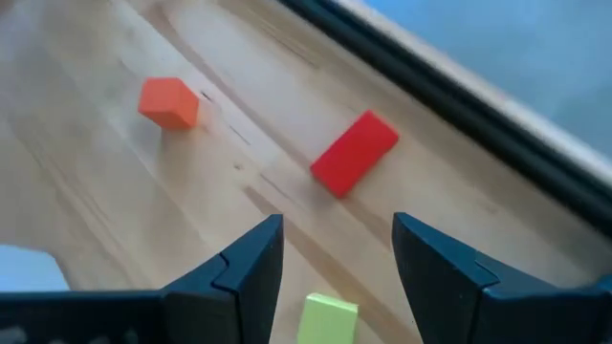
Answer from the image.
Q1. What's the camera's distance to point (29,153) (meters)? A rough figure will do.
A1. 0.27

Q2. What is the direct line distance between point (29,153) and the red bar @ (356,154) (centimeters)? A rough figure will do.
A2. 29

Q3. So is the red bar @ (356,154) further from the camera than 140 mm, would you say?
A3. yes

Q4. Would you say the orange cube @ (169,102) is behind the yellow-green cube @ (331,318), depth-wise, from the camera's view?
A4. yes

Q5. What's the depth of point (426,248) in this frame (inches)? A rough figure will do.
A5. 3

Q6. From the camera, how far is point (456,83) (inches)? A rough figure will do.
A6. 9

